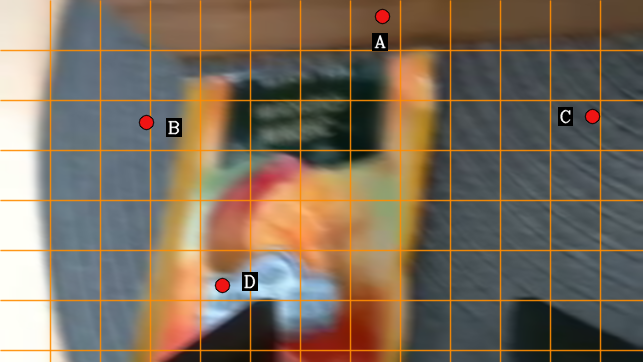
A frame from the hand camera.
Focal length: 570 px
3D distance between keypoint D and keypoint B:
5.6 cm.
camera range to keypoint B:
15.5 cm.
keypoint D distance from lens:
12.2 cm.
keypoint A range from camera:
12.5 cm.
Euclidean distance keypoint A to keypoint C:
4.9 cm.
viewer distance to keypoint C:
11.4 cm.
